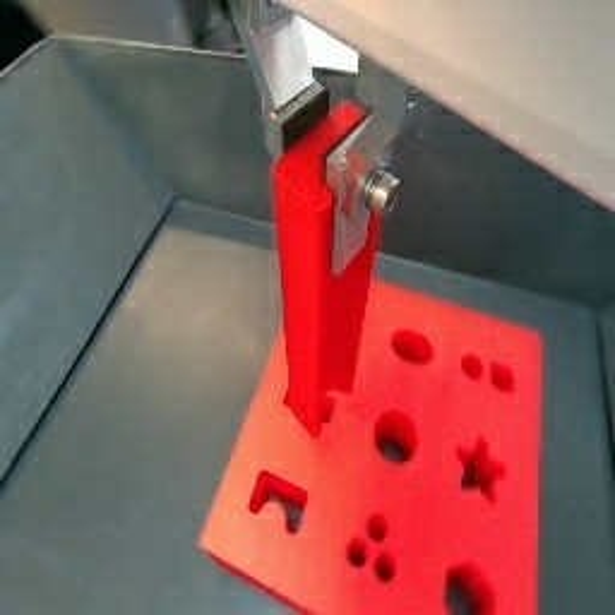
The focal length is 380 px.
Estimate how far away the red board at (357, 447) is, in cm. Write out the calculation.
Real size ≈ 24.3 cm
Endpoints: (235, 446), (538, 450)
Size in the image = sqrt((538 - 235)^2 + (450 - 446)^2) = 303 px
Distance from the camera = focal length * real size / size in the image = 380 * 24.3 / 303 = 30.5 cm
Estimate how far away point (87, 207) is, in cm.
45.3
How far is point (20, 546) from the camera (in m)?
0.333
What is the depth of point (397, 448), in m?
0.341
